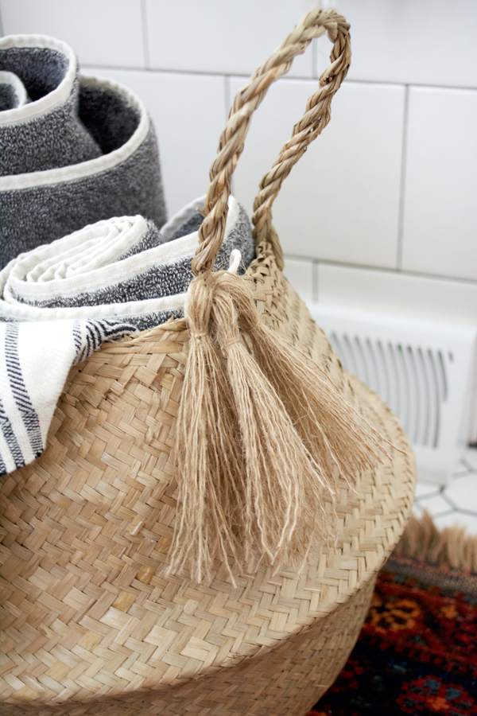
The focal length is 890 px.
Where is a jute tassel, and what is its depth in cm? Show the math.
Position in the image: (257, 441)
Opposite edges: (240, 278), (266, 562)
Span in pixels = sqrt((266 - 240)^2 + (562 - 278)^2) = 285 px
Physical span: about 14.5 cm
Depth = focal length * physical span / span in pixels = 890 * 14.5 / 285 = 45.3 cm
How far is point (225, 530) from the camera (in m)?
0.456
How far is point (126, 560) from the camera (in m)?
0.467
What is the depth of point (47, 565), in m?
0.469
